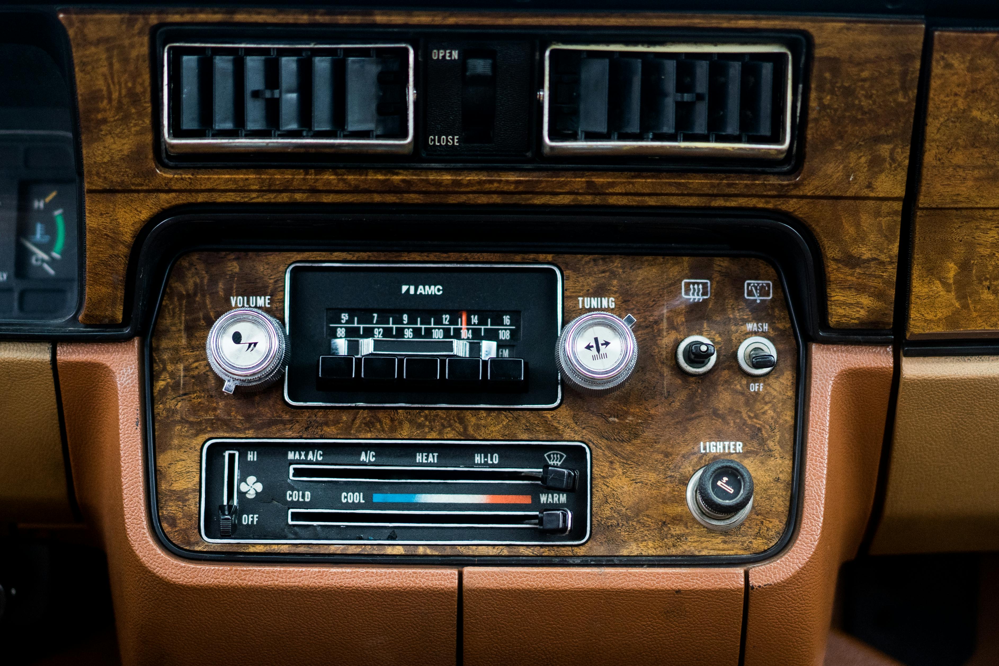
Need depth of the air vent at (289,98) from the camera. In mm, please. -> About 356 millimeters from the camera.
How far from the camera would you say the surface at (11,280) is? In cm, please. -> The depth is 41.6 centimeters.
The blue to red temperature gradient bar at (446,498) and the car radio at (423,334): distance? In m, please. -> Looks like 0.067 meters.
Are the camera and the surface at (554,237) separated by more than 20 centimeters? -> yep
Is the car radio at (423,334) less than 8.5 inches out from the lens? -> nope
